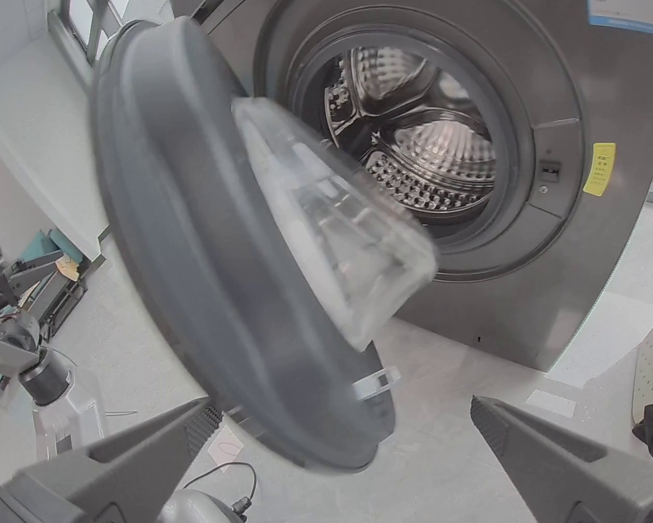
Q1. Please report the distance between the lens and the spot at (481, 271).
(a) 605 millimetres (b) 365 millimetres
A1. b

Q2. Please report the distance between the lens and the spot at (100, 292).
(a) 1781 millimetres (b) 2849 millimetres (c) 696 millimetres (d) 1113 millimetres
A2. a

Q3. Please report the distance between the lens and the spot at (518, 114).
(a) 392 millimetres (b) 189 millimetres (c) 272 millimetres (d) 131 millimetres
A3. b

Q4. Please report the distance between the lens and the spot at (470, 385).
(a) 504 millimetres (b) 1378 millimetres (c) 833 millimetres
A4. a

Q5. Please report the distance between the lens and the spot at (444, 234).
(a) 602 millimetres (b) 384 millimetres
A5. b

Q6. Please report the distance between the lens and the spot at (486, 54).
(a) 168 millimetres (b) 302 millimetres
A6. a

